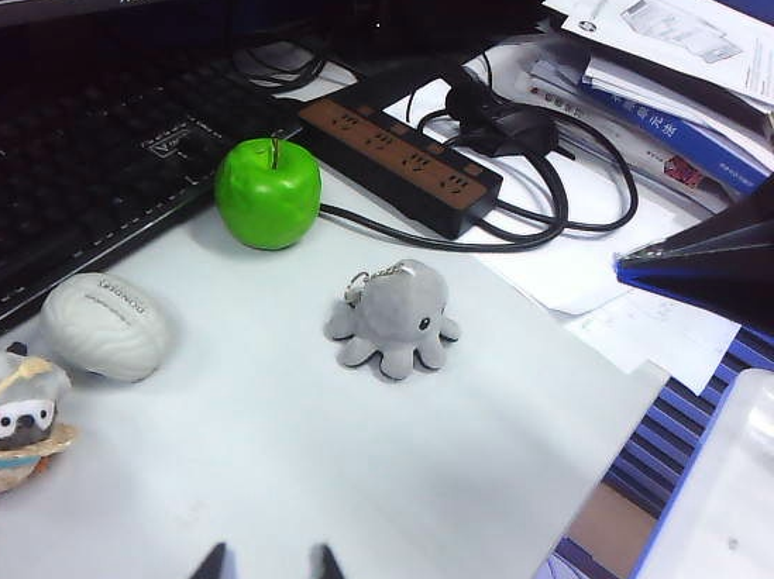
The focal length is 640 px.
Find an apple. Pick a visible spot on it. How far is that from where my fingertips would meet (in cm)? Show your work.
Where the fingertips would meet: at (272, 555), depth ≈ 9.5 cm
Apple: at (268, 188), depth ≈ 45.2 cm
Ahead = object depth - fingertip depth = 45.2 - 9.5 = 35.7 cm
Right of the fingertips ≈ -3.8 cm
Down from the fingertips ≈ -11.7 cm
Straight-line distance = √(ahead² + right² + down²) = √(35.7² + (-3.8)² + (-11.7)²) = 37.8 cm
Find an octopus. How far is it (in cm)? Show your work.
Location: (394, 317)
Edge pixels: (337, 339), (445, 307)
Apparent span = √((445 - 337)² + (339 - 307)²) = 113 px
Real span ≈ 7.8 cm
Depth = focal length · real span / apparent span = 640 · 7.8 / 113 = 44.2 cm
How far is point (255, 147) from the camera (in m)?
0.474
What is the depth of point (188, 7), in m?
0.678
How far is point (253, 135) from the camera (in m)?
0.541
